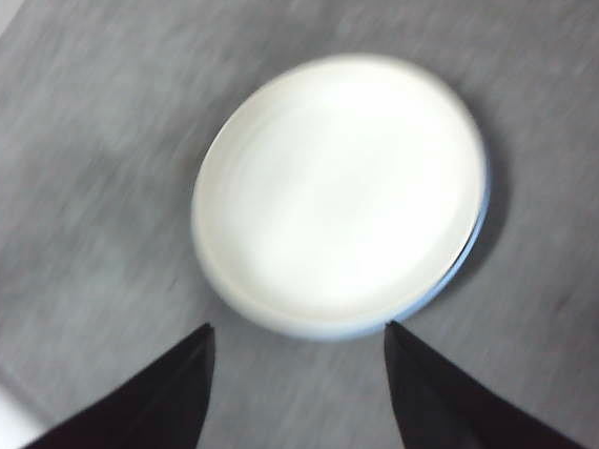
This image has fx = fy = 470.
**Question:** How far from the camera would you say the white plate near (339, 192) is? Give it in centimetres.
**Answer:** About 34.4 cm

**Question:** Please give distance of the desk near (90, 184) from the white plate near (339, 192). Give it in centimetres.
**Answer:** About 26.6 cm

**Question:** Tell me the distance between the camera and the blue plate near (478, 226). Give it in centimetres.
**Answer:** About 27.5 cm

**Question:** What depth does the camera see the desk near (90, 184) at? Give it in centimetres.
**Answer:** About 46.8 cm

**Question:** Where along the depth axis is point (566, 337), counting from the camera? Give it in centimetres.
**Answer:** About 26.1 cm

